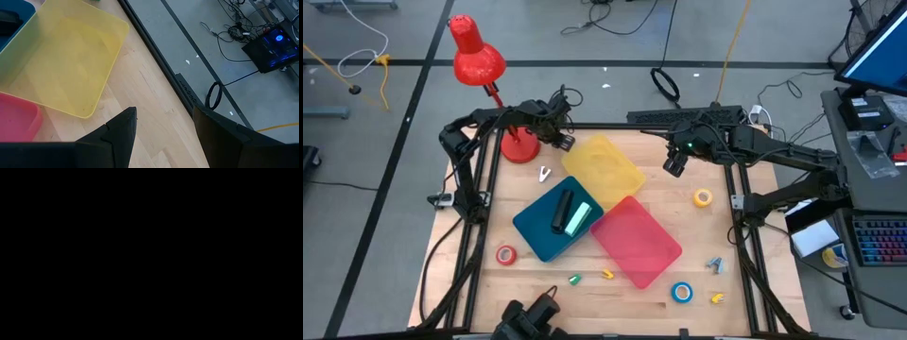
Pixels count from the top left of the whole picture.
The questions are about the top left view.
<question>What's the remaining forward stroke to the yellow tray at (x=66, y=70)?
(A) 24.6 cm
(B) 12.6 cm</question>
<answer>A</answer>
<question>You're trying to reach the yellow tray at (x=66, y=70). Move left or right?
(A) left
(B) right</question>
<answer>A</answer>
